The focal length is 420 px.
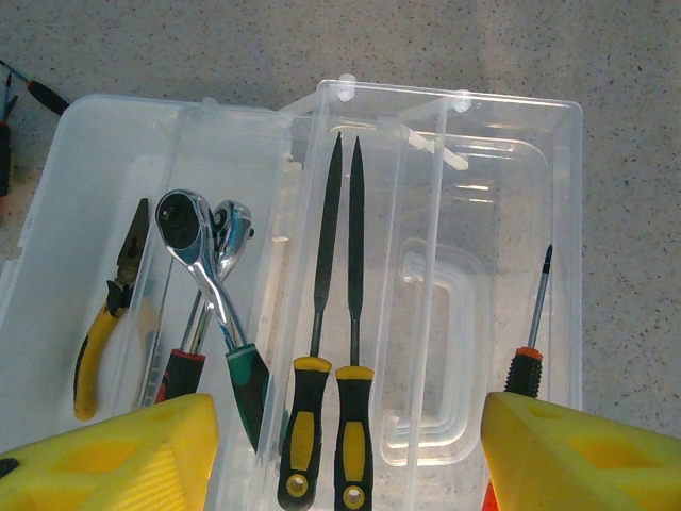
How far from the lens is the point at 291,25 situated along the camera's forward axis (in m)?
0.367

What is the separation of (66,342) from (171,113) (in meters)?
0.176

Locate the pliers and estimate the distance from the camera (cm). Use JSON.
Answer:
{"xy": [98, 334], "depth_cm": 29.5}

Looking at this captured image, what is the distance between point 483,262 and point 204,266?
0.199 meters

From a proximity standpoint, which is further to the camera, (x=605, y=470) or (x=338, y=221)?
(x=338, y=221)

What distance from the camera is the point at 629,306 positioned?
296mm

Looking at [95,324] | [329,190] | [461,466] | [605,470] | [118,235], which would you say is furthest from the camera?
[118,235]

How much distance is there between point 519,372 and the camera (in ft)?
0.582

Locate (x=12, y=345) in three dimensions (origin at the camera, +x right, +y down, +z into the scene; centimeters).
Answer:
(-19.9, 5.2, 24.8)

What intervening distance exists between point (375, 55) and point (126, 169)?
0.746ft

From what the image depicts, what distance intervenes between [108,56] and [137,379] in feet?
0.930

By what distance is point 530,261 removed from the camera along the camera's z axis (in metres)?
0.307

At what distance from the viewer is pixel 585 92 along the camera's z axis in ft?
1.113

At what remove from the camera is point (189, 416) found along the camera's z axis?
7.9cm

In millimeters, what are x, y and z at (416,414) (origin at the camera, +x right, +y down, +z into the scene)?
(51, 106, 283)

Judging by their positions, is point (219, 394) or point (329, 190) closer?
point (329, 190)

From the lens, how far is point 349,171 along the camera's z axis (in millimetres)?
216

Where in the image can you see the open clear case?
[480,212]

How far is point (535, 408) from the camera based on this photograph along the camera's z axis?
3.16 inches
